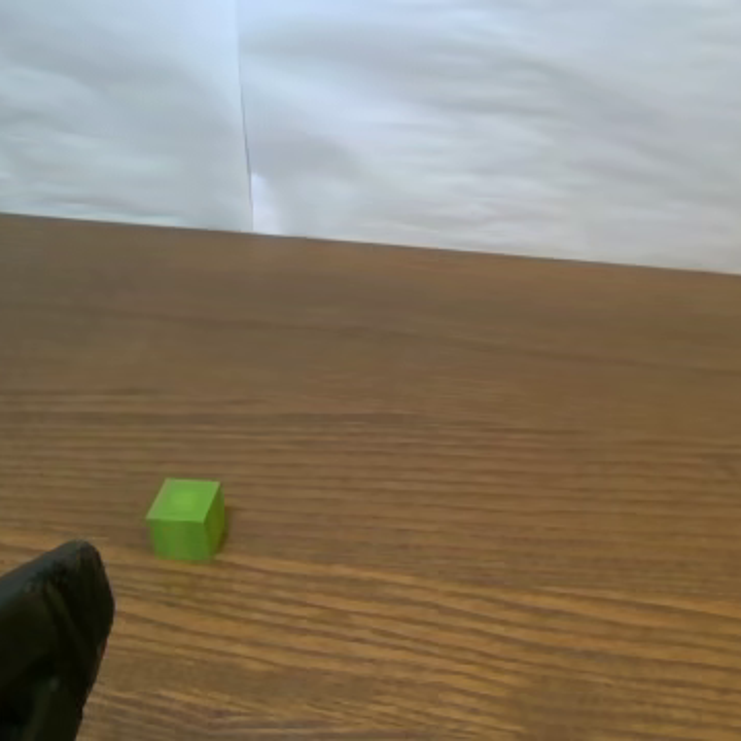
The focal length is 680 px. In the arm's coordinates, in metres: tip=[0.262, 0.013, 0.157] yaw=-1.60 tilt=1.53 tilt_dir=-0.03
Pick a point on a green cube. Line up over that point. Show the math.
Green cube: at (184, 517)
Spot straight below the gripper: below the picture
Gap right in the picture ≈ -0.112 m
Gap up in the picture ≈ 0.157 m
Picture right, in the arm's axes = (cos(yaw), sin(yaw)) = (cos(-1.60), sin(-1.60)) = (-0.029, -1.000)
Picture up, in the arm's axes = (-sin(yaw), cos(yaw)) = (1.000, -0.029)
Move = gap right × picture right + gap up × picture up = -0.112 × (-0.029, -1.000) + 0.157 × (1.000, -0.029) = (0.160, 0.107) m
New position = tip + move = (0.262, 0.013) + (0.160, 0.107) = (0.422, 0.120) m
Distance to move = √(0.160² + 0.107²) = 0.192 m
Lined up already (within 0.02 m)? 0.192 ≥ 0.02, so no
